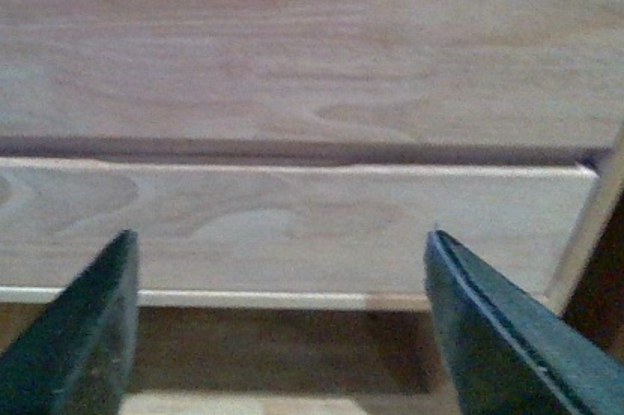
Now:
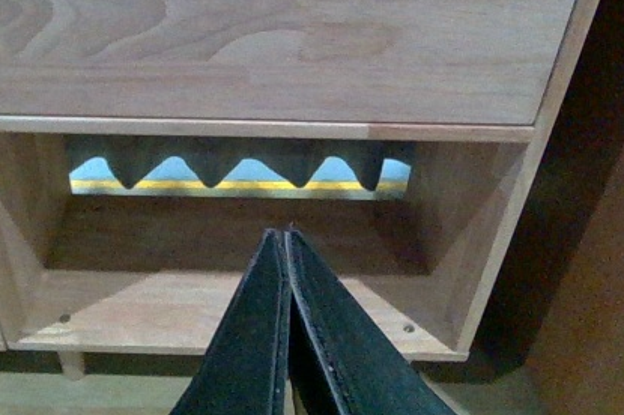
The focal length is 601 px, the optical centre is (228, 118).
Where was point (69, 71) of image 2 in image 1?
[32, 245]
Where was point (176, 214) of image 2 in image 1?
[160, 318]
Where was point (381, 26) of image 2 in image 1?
[380, 206]
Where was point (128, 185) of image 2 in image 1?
hidden
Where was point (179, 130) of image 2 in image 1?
[156, 300]
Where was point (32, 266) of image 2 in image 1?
hidden
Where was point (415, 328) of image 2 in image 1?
out of view
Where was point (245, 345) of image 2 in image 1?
on the gripper
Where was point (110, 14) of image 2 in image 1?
[75, 193]
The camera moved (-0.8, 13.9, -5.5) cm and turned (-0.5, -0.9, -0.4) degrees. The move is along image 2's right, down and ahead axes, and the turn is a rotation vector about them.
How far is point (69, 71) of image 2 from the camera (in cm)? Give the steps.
Match in image 1: (32, 245)
Lens distortion: small
Corrected for the turn = (32, 245) rotated by (0.5, 0.9, 0.4) degrees = (42, 238)
Disparity in y = 238 - 71 = 167 px
Pixels from centre = 238 - 118 = 120 px
Depth = (focal length * move down - pixels from centre * move ahead) / disparity = (601 * 13.9 - 120 * (-5.5)) / 167 = (8353.9 - (-660)) / 167 = 9013.9 / 167 = 54.0 cm
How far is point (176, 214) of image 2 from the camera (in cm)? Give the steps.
Match in image 1: (160, 318)
Lens distortion: small
Corrected for the turn = (160, 318) rotated by (0.5, 0.9, 0.4) degrees = (168, 311)
Disparity in y = 311 - 214 = 97 px
Pixels from centre = 311 - 118 = 193 px
Depth = (focal length * move down - pixels from centre * move ahead) / disparity = (601 * 13.9 - 193 * (-5.5)) / 97 = (8353.9 - (-1061.5)) / 97 = 9415.4 / 97 = 97.1 cm
